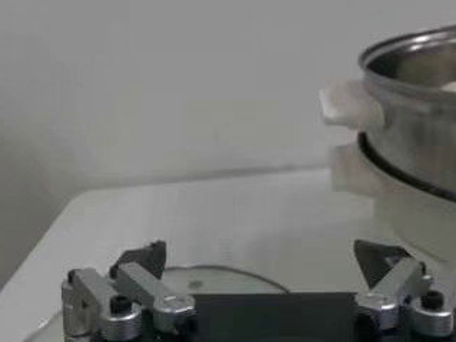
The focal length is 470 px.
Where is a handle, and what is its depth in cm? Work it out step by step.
Position in the image: (352, 109)
Opposite edges: (320, 105), (379, 105)
Size in the image = 379 - 320 = 59 px
Physical size ~ 4.6 cm
Distance from the camera = focal length * physical size / size in the image = 470 * 4.6 / 59 = 36.6 cm
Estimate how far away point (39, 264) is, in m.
0.57
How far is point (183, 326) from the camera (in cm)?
15.8
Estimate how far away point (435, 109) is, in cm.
29.4
